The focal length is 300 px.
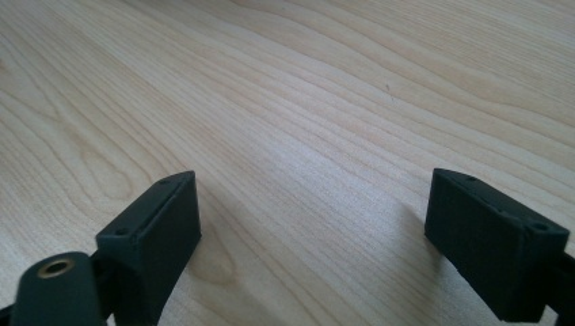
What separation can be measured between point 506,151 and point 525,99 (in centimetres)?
3.3

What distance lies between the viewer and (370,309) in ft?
0.300

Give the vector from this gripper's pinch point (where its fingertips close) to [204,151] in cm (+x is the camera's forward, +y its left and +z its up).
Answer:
(0.7, 4.2, 1.1)

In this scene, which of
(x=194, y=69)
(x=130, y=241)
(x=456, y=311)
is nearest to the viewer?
(x=130, y=241)

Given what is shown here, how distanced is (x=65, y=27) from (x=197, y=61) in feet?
0.260

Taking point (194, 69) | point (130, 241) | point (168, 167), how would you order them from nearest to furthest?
point (130, 241), point (168, 167), point (194, 69)

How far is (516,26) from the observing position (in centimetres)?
15.7

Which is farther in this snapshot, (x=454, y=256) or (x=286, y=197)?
(x=286, y=197)

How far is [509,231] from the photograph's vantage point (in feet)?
0.197

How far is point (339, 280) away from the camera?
95 mm

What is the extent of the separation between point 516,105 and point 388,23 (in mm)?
74

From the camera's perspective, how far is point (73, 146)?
0.395 ft

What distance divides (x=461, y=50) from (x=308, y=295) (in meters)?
0.139

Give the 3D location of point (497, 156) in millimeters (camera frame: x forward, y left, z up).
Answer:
(118, -85, 2)

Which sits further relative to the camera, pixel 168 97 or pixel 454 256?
pixel 168 97

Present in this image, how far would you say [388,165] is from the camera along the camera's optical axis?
11.6cm

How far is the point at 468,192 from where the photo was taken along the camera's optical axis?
71mm

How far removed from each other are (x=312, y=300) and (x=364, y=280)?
1.8 centimetres

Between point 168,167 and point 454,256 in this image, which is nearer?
point 454,256

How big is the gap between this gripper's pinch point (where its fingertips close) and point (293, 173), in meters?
0.007

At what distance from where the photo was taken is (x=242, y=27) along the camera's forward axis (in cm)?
15.6

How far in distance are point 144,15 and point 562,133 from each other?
0.689 ft

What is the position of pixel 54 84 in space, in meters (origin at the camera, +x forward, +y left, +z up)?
(0.137, 0.109, 0.036)

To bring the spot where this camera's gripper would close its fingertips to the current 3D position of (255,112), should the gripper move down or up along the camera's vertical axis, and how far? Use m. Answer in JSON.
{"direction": "up", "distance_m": 0.029}

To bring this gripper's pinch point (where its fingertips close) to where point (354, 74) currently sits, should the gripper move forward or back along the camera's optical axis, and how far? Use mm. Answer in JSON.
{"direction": "forward", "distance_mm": 27}

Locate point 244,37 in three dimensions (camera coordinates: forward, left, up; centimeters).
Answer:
(15.2, 2.2, 6.5)

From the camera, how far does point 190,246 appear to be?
0.090m
